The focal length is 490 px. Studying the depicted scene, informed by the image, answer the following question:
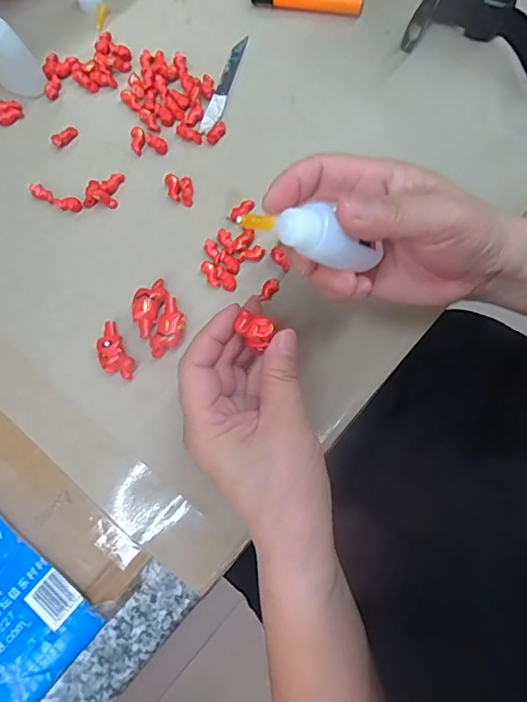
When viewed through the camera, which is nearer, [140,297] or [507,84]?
[140,297]

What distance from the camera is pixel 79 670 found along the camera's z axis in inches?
11.58

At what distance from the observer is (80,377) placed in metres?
0.316

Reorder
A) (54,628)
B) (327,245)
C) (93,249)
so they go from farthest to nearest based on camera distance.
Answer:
(93,249) → (54,628) → (327,245)

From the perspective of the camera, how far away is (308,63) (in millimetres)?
350

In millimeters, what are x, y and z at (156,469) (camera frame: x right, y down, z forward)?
(-66, 73, 307)

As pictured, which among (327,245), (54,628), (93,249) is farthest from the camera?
(93,249)

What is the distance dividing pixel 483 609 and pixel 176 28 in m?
0.423

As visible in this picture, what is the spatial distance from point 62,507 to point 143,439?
0.204 ft

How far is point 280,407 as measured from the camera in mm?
249

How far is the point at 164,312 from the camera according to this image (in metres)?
0.315

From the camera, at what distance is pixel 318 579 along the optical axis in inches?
9.83

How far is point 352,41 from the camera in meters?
0.355

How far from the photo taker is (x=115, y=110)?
1.136 feet

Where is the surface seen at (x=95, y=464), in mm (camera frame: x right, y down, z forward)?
(-104, 71, 308)

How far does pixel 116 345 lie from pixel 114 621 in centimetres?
16.7

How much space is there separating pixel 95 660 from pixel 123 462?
11.5 cm

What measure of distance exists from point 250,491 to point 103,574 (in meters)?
0.127

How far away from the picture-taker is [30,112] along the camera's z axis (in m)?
0.348

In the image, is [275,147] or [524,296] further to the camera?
[275,147]

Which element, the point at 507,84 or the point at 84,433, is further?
the point at 507,84

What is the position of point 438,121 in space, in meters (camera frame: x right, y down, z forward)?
(0.125, -0.165, 0.353)

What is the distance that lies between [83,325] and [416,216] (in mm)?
216
